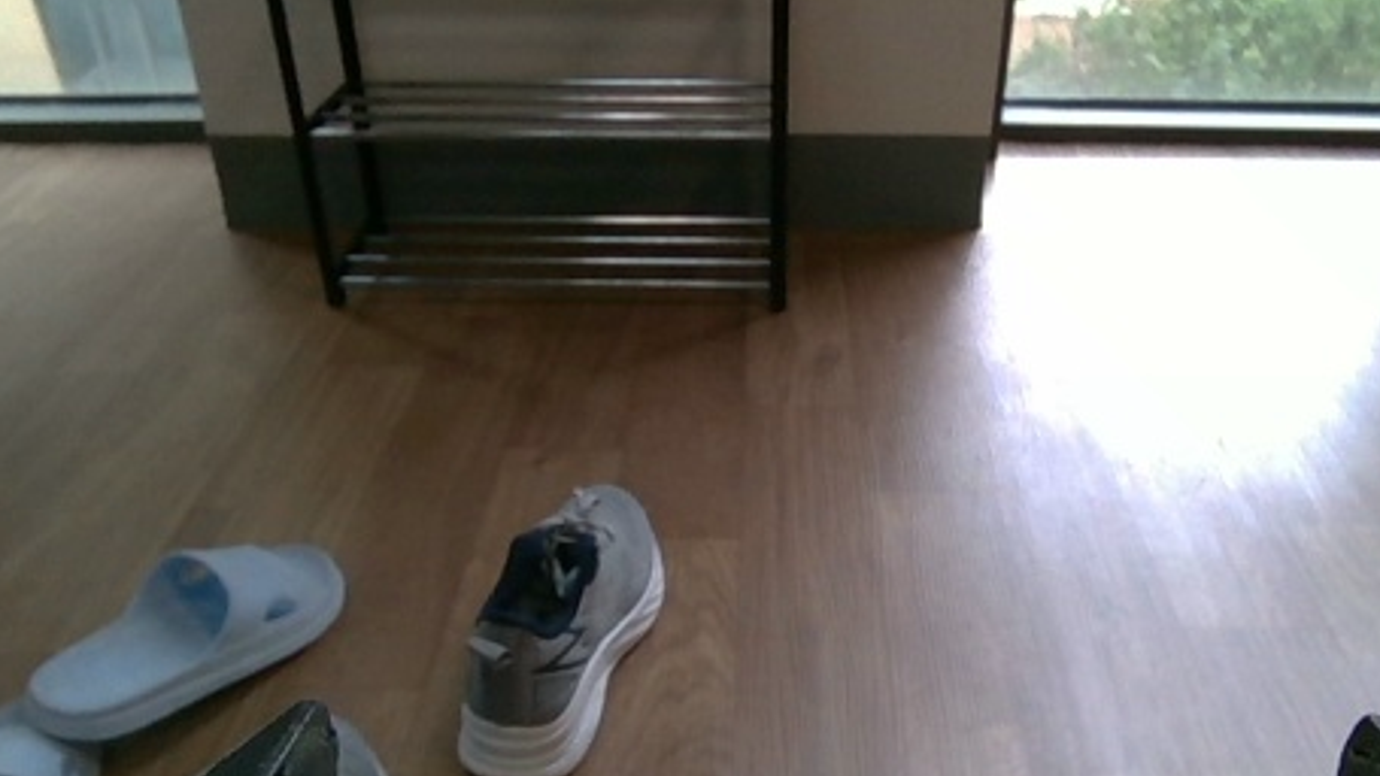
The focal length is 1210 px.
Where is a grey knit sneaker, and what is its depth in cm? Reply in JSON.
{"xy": [580, 589], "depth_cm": 73.3}
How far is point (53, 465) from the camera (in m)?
1.013
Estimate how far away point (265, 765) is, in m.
0.087
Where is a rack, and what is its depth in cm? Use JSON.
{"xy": [723, 247], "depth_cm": 139.3}
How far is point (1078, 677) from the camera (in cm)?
81.3
